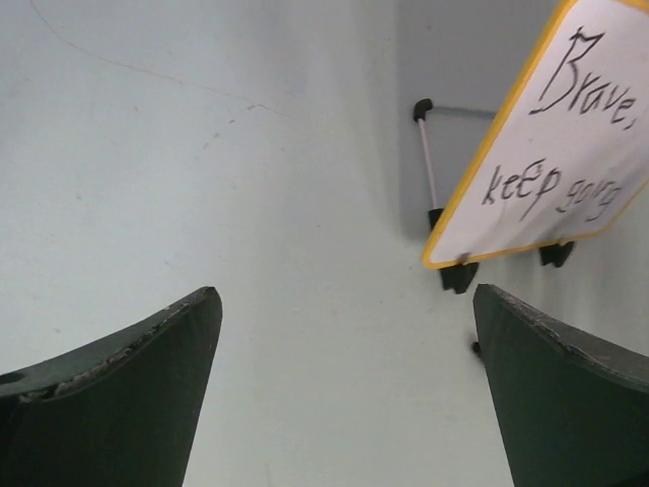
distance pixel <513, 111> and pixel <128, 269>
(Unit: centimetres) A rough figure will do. 24
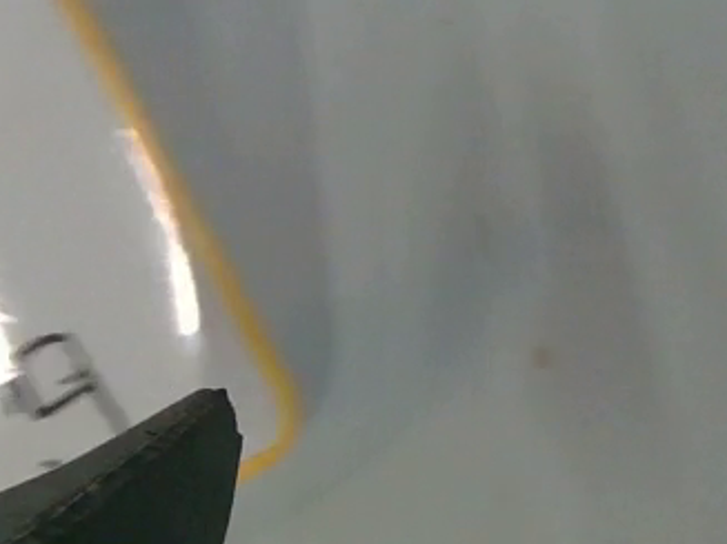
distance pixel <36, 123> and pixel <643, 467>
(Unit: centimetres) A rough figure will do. 20
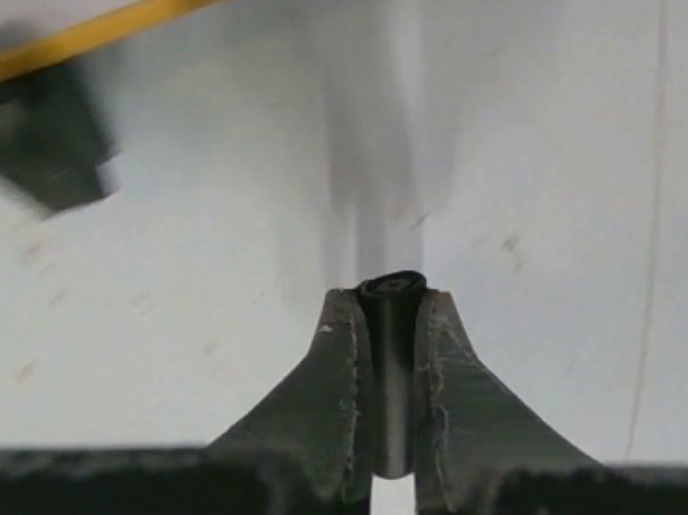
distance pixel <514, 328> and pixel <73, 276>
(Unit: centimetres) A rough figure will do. 9
